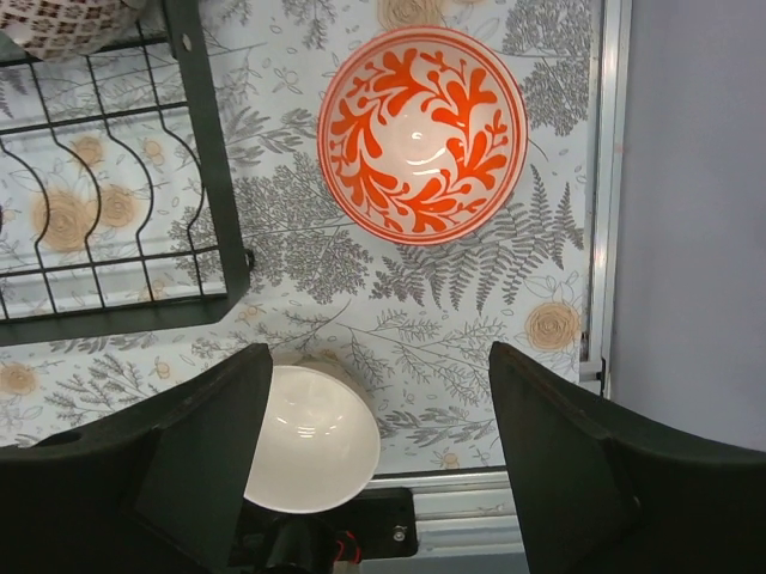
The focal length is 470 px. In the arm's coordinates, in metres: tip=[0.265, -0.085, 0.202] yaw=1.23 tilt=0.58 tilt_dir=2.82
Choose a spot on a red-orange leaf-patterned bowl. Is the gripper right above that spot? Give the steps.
Red-orange leaf-patterned bowl: pixel (421, 138)
Spot straight below the gripper: (386, 240)
Offset right in the picture ≈ 0.023 m
Offset up in the picture ≈ 0.070 m
Picture right, in the arm's axes = (cos(yaw), sin(yaw)) = (cos(1.23), sin(1.23)) = (0.334, 0.942)
Picture up, in the arm's axes = (-sin(yaw), cos(yaw)) = (-0.942, 0.334)
Move = offset right × picture right + offset up × picture up = 0.023 × (0.334, 0.942) + 0.070 × (-0.942, 0.334) = (-0.058, 0.045) m
Goal = tip + move = (0.265, -0.085) + (-0.058, 0.045) = (0.207, -0.040) m
Length of the move = √((-0.058)² + 0.045²) = 0.073 m
Lined up (within 0.02 m)? 0.073 ≥ 0.02, so no
